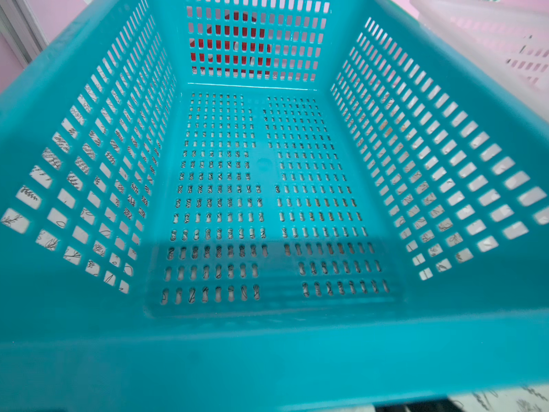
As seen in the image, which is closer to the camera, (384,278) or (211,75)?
(384,278)

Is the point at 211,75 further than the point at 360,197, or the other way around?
the point at 211,75

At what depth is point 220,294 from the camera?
6.34 inches

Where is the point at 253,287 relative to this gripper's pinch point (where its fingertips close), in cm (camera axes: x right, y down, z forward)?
(-0.7, 0.2, 7.6)

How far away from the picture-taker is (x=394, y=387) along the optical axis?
2.08 inches

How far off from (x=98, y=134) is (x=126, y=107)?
44 millimetres

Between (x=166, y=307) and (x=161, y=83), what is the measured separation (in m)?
0.211

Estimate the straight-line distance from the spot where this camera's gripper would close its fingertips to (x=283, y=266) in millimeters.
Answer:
90

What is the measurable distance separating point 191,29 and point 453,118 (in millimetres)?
284

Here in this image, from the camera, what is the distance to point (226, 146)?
0.819ft

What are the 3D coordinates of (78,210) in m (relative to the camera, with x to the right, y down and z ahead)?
(-0.103, 0.002, 0.112)

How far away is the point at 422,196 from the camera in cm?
18.4

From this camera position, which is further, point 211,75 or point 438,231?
point 211,75

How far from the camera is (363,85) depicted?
0.265m

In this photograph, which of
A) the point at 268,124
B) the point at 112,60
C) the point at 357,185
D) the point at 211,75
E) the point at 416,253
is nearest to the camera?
the point at 112,60

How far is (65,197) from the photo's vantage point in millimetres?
105

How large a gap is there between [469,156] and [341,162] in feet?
0.381

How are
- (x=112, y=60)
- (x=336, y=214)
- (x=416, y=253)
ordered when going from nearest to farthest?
(x=112, y=60), (x=416, y=253), (x=336, y=214)

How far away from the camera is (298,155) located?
0.258 meters

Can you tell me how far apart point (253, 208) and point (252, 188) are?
0.023m

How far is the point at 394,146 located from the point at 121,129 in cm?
22.2

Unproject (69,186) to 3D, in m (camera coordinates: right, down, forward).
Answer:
(-0.104, -0.009, 0.108)

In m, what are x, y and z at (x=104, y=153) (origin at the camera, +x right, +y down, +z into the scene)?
(-0.108, -0.031, 0.138)

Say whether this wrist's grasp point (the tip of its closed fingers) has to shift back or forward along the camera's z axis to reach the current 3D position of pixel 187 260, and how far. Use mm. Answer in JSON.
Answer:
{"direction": "forward", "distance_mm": 79}

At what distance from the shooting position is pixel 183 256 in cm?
17.4

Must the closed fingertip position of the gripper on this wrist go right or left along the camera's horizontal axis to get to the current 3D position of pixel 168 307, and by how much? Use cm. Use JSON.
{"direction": "left", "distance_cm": 6.4}

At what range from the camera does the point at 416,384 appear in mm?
54
